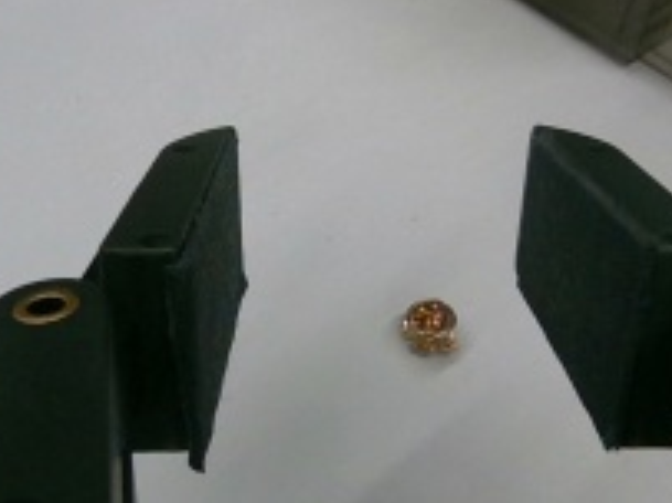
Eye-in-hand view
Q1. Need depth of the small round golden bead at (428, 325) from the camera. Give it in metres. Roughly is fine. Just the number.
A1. 0.16

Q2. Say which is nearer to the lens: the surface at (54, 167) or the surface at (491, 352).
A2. surface at (491, 352)

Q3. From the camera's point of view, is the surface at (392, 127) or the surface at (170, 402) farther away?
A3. surface at (392, 127)

